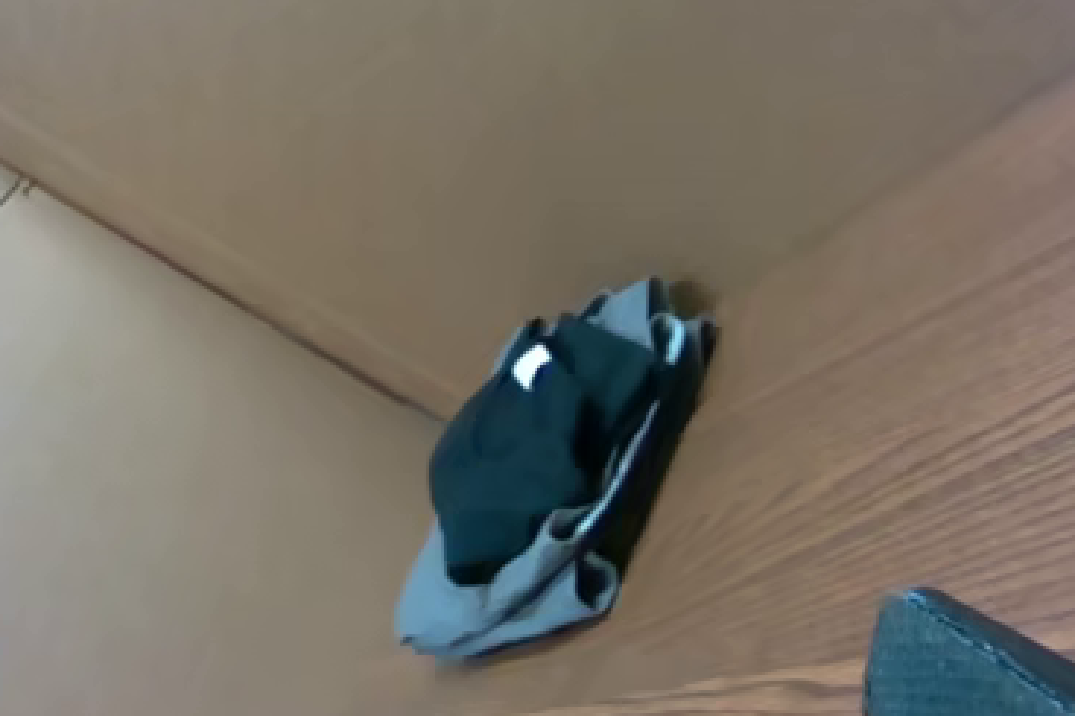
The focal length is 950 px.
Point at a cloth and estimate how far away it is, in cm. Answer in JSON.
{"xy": [547, 588], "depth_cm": 63.9}
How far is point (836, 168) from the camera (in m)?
0.667
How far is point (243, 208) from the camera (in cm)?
99.5
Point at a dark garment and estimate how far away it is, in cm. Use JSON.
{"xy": [530, 439], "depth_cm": 70.4}
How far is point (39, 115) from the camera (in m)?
1.031
